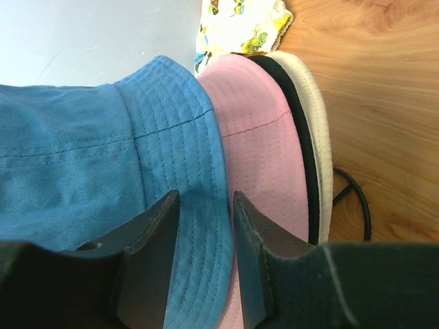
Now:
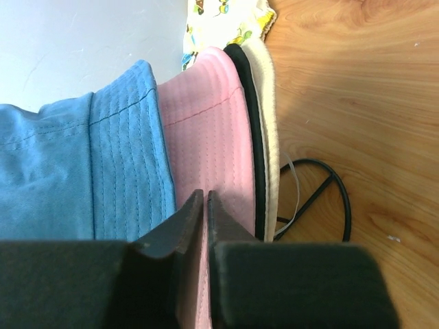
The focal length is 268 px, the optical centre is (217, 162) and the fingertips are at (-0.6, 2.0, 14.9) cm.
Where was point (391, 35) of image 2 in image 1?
[417, 42]
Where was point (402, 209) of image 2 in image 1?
[426, 220]
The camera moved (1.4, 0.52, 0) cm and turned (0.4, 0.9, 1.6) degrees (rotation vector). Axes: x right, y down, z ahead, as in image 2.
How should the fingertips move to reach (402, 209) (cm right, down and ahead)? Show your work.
Match in image 1: (426, 220)
Lens distortion: small
With the camera's turn undone = (426, 220) rotated by (-0.4, -0.9, -1.6) degrees = (421, 216)
Shift in x = 421 - 402 = 19 px
Pixels from centre = 421 - 217 = 204 px
Depth = (focal length × move right - pixels from centre × move ahead) / shift = (268 × 1.4 - 204 × 0) / 19 = (375.2 - 0) / 19 = 375.2 / 19 = 19.7 cm
Right of the camera ≈ 13.8 cm
Down from the camera ≈ 3.5 cm
Offset = (right, down, depth) - fingertips = (13.8, 3.5, 19.7) - (-0.6, 2.0, 14.9) = (14.4, 1.5, 4.8) cm
Between the fingers? no
